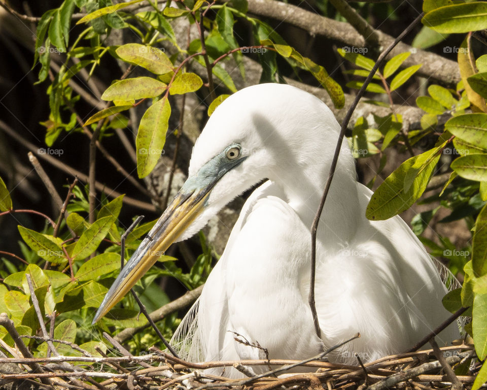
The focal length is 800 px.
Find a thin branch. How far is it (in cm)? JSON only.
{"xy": [336, 160], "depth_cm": 46.2}
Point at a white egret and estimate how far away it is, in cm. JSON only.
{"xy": [279, 244], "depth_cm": 53.1}
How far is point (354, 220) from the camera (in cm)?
56.5
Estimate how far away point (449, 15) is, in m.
0.43
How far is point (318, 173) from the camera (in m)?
0.55
